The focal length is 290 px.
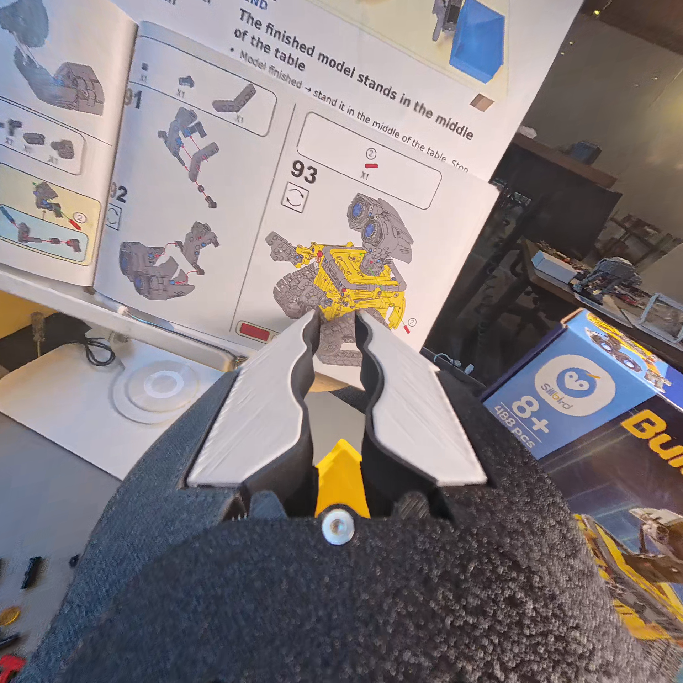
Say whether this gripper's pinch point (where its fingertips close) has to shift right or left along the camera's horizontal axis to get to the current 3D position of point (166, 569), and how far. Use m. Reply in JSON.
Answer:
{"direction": "left", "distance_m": 0.028}

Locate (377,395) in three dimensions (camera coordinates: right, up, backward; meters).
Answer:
(0.012, -0.017, -0.090)

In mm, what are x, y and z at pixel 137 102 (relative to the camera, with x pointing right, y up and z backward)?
(-94, 110, -132)

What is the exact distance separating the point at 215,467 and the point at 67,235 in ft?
0.53

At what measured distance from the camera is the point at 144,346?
0.32 metres

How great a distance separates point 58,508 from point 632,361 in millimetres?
427

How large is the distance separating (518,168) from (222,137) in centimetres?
139.6

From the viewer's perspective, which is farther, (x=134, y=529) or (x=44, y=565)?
(x=44, y=565)

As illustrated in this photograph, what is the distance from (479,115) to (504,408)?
0.708ft

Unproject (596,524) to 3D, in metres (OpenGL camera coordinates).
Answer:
(0.192, -0.137, -0.215)

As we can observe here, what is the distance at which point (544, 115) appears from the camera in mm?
2825

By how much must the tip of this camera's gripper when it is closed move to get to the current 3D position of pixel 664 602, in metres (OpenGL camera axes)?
(0.221, -0.193, -0.044)

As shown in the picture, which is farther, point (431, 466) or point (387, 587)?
point (431, 466)

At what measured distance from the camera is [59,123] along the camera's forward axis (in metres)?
0.13

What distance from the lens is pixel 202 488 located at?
0.06 m

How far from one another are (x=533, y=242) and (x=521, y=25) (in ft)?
5.47

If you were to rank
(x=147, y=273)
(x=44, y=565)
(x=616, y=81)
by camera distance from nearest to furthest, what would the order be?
(x=147, y=273) → (x=44, y=565) → (x=616, y=81)

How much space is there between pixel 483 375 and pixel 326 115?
1805mm

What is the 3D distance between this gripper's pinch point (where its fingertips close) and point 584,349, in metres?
0.17

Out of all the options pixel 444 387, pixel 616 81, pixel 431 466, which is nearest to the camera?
pixel 431 466

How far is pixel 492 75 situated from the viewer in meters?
0.12

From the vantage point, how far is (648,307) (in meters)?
1.18

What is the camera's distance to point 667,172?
103.82 inches

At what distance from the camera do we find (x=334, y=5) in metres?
0.12

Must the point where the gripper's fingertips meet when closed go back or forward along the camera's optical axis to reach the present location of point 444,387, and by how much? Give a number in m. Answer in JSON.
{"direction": "back", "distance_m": 0.064}

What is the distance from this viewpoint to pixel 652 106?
99.04 inches

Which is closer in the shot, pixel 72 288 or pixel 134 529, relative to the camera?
pixel 134 529
